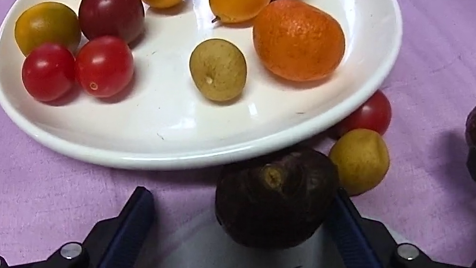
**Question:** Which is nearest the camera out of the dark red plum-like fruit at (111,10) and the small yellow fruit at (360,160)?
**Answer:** the small yellow fruit

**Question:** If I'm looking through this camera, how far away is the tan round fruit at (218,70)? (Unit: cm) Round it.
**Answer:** 12 centimeters

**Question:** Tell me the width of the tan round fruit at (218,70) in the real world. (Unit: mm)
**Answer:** 24 millimeters

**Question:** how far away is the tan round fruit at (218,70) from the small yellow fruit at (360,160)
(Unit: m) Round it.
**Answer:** 0.07 meters

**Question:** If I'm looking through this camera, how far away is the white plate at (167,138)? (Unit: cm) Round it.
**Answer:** 12 centimeters

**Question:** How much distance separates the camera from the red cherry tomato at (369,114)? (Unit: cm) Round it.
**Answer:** 12 centimeters

